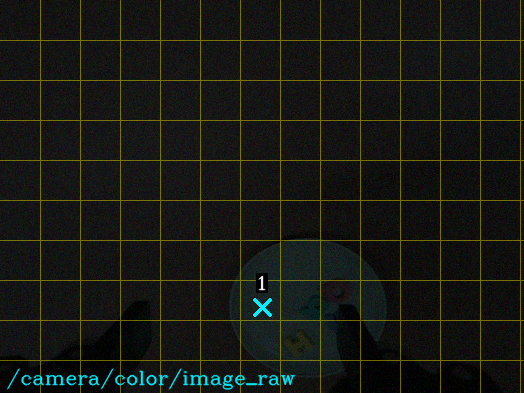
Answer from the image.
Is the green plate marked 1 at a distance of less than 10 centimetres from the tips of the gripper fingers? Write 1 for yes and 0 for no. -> 0
